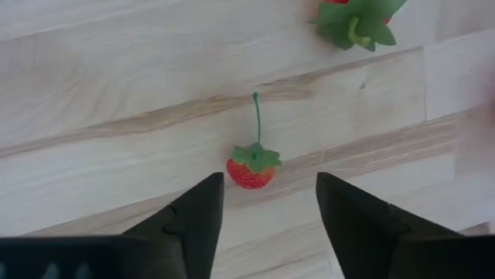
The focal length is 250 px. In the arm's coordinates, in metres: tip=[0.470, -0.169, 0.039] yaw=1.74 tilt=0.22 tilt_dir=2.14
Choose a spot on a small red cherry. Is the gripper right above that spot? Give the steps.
Small red cherry: pixel (250, 170)
Where the gripper would land: (260, 166)
Offset right in the image ≈ -0.004 m
Offset up in the image ≈ -0.002 m
Image right, in the arm's axes = (cos(yaw), sin(yaw)) = (cos(1.74), sin(1.74)) = (-0.168, 0.986)
Image up, in the arm's axes = (-sin(yaw), cos(yaw)) = (-0.986, -0.168)
Move = offset right * image right + offset up * image up = -0.004 * (-0.168, 0.986) + (-0.002) * (-0.986, -0.168) = (0.003, -0.004) m
Target = tip + move = (0.470, -0.169) + (0.003, -0.004) = (0.473, -0.173) m
Length of the move = sqrt(0.003^2 + (-0.004)^2) = 0.005 m
Lined up (within 0.02 m)? 0.005 < 0.02, so yes
